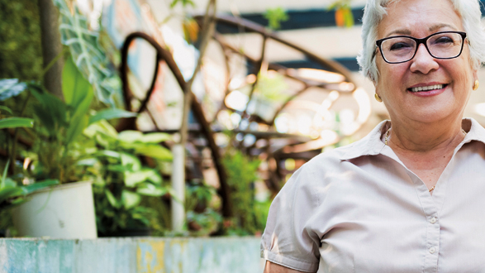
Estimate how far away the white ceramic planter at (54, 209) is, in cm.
225.4
